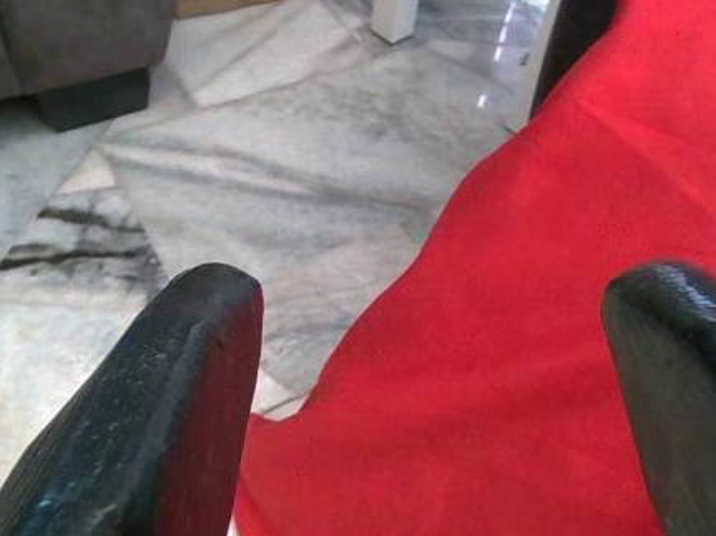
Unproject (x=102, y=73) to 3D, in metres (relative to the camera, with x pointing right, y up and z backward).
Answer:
(-0.291, 0.221, -0.767)

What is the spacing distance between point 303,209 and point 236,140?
136 mm

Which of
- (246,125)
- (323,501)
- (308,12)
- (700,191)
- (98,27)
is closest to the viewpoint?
(700,191)

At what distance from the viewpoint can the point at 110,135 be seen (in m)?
0.827

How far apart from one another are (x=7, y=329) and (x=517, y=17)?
33.58 inches

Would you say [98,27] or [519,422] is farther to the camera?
[98,27]

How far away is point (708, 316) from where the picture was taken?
0.076 m

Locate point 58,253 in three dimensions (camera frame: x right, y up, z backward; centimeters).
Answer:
(-31.8, 1.6, -72.5)

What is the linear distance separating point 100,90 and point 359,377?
0.553m

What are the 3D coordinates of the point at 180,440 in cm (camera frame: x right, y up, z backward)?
(-1.7, -1.6, -6.5)

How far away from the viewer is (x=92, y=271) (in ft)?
2.351

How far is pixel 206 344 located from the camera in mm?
77

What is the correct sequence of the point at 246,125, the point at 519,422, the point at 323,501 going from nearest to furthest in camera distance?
the point at 519,422 < the point at 323,501 < the point at 246,125

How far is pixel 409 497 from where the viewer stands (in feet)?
1.300

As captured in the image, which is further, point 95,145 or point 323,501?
point 95,145

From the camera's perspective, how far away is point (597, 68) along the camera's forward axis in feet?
1.078

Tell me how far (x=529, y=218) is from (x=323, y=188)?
0.488m

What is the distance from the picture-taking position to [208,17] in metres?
0.971

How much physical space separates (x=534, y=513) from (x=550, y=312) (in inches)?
3.94

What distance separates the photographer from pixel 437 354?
38.2 centimetres

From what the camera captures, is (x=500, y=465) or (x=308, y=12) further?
(x=308, y=12)

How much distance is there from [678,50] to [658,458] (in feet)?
0.909

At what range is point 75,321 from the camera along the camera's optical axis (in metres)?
0.682
